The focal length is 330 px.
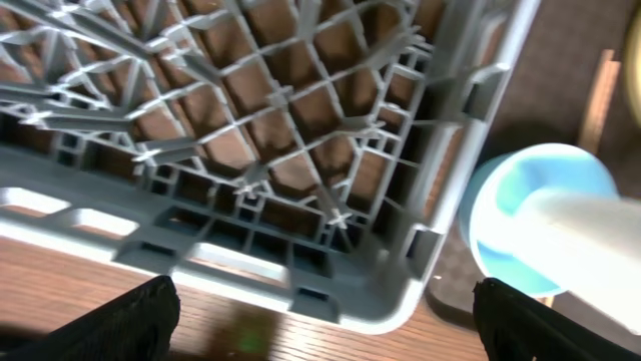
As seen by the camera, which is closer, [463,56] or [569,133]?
[463,56]

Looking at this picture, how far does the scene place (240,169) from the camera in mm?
260

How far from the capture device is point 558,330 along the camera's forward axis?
6.5 cm

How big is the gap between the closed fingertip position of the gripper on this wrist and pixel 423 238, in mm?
119

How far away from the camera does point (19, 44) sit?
22.2cm

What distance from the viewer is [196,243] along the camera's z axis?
202mm

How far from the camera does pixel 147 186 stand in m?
0.246

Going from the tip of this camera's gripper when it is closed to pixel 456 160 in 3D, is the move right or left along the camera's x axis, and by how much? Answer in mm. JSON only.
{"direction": "right", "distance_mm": 74}

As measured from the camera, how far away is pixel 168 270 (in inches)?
6.74

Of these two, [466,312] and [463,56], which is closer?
[463,56]

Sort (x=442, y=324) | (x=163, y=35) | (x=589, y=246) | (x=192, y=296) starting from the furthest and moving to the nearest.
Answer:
(x=442, y=324) → (x=192, y=296) → (x=163, y=35) → (x=589, y=246)

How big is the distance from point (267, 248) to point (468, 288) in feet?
0.610

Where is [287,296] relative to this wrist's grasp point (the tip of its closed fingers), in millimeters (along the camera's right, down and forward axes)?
(-18, 31, 86)

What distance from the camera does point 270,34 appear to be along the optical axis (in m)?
0.246

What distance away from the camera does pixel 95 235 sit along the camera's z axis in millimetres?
174

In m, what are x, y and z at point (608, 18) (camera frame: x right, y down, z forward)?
(0.241, -0.137, 0.272)

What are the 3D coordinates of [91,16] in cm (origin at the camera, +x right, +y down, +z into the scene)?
(-11.7, -8.4, 16.4)

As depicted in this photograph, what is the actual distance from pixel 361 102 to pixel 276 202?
0.105m

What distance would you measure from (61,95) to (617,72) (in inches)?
17.53

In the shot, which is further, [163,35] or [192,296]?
[192,296]

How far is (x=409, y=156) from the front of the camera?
256 mm

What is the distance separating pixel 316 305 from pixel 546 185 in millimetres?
227

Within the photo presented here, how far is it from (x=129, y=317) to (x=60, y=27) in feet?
0.762

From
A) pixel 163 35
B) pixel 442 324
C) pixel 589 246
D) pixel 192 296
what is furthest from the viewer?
pixel 442 324

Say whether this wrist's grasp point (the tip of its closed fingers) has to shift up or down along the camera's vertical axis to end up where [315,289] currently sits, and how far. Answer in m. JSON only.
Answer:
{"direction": "down", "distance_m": 0.033}

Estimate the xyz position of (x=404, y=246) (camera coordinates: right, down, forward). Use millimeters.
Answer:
(51, 41, 205)

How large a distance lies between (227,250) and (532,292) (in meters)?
0.231
